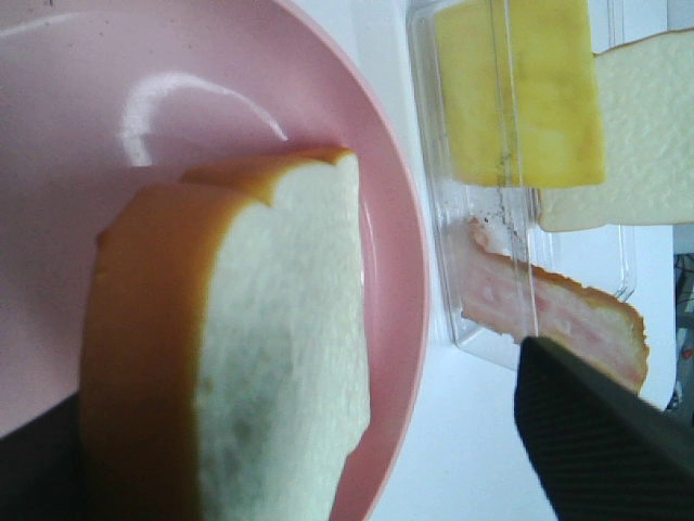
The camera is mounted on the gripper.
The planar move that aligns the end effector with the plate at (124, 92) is 62 millimeters left and 56 millimeters up.
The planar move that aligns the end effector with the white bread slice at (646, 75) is 162 millimeters right and 51 millimeters up.
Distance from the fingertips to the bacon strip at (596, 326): 142 millimeters.
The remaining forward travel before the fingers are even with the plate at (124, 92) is 58 millimeters.
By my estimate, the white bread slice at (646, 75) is 284 millimeters from the camera.
